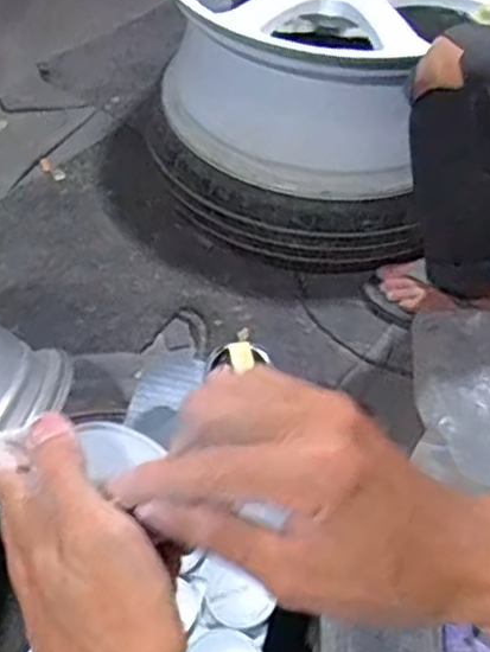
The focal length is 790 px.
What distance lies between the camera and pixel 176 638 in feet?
0.945

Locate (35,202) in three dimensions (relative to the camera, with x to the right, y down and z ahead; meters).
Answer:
(-0.317, -0.188, 1.194)

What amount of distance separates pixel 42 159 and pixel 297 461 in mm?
1062

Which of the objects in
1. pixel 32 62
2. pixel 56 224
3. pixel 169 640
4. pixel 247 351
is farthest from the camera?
pixel 32 62

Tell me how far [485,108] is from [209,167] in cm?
41.4

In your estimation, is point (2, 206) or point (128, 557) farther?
point (2, 206)

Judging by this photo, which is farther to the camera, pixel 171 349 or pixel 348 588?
pixel 171 349

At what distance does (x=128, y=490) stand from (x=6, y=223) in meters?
0.925

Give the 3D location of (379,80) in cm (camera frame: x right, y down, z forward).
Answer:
(15.2, -27.8, 87.7)

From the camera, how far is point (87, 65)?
1.410m

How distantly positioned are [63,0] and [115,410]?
1012mm

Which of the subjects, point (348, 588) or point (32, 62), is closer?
point (348, 588)

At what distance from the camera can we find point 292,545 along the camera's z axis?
1.010 feet

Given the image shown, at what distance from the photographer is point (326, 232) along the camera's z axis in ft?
3.433

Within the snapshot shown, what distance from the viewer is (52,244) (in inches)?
44.36

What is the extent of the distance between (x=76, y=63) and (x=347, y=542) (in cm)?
129.9

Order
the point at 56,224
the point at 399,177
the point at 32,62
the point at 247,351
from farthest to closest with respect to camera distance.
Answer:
the point at 32,62, the point at 56,224, the point at 399,177, the point at 247,351

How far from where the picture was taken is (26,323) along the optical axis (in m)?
1.063

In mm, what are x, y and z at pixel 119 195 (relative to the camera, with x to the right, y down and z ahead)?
(-195, -204, 1224)

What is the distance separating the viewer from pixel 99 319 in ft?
3.502

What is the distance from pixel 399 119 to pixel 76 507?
735mm

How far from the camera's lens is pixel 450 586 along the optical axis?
0.309m

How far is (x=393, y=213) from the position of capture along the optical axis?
0.992m
